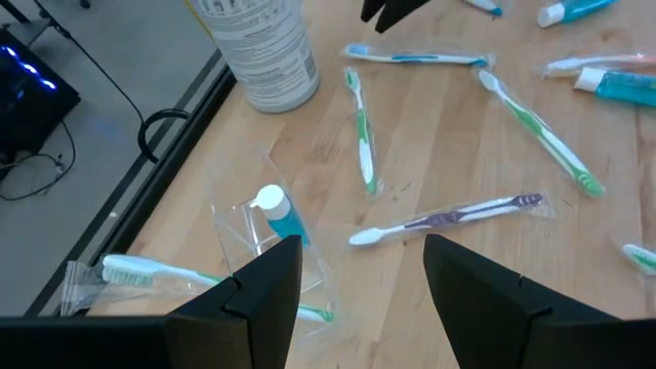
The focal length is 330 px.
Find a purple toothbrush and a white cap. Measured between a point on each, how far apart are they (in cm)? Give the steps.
Purple toothbrush: pixel (488, 209), depth ≈ 31.1 cm
White cap: pixel (272, 200), depth ≈ 26.1 cm
Difference in the image plane ≈ 19.4 cm
Depth difference = 31.1 - 26.1 = 5.0 cm
Distance = √(difference in the image plane² + depth difference²) = √(19.4² + 5.0²) = 20.0 cm
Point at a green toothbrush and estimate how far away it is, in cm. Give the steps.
Position in the image: (557, 148)
Opposite edges: (482, 69), (601, 195)
Size in pixels = √((601 - 482)² + (195 - 69)²) = 173 px
Real size ≈ 18.4 cm
Distance from the camera = focal length × real size / size in pixels = 330 × 18.4 / 173 = 35.1 cm
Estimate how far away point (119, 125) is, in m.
1.84
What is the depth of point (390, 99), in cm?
41.4
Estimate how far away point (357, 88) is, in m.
0.42
